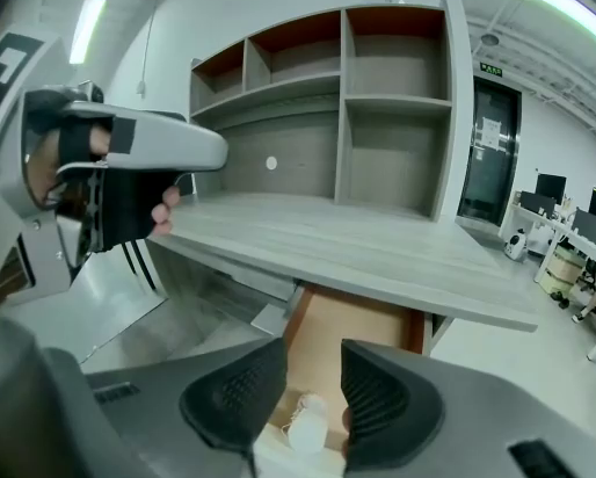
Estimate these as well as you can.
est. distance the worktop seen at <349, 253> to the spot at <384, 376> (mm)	157
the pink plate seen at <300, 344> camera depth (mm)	Can't see any pink plate
